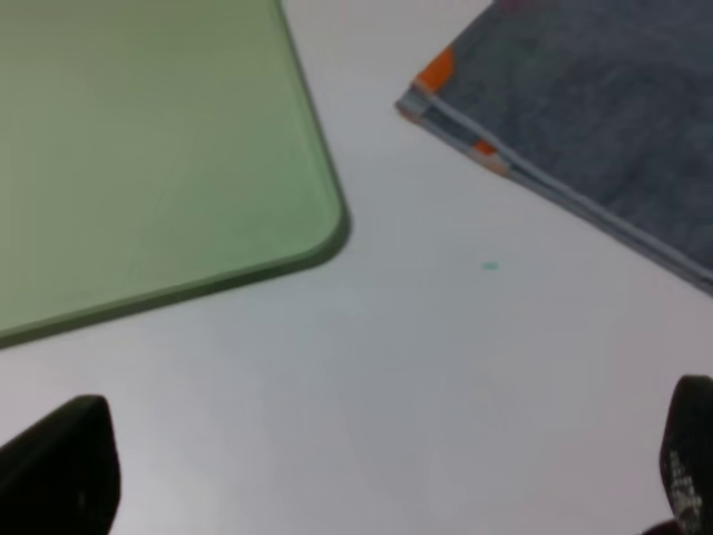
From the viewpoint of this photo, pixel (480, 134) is 17.7 inches away.
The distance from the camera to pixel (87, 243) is 16.9 inches.
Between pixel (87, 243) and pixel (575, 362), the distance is 11.9 inches.
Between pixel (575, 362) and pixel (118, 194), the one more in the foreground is pixel (575, 362).
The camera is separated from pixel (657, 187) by 16.8 inches.
